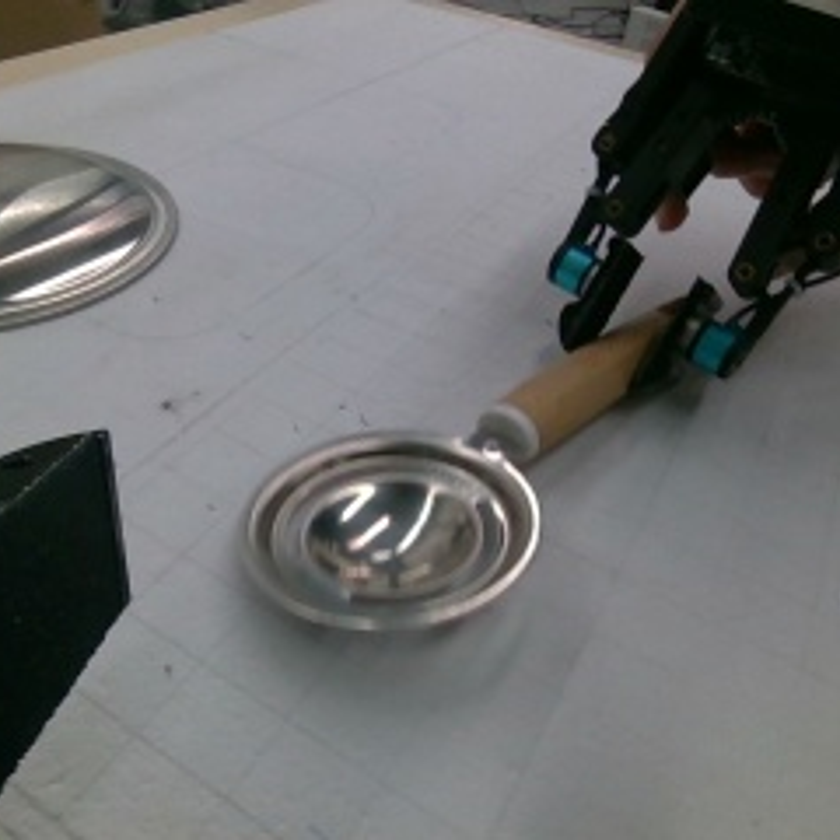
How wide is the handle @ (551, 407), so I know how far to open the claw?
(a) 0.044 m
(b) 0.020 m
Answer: b
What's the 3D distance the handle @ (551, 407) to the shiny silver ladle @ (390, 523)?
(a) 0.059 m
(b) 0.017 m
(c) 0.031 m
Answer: a
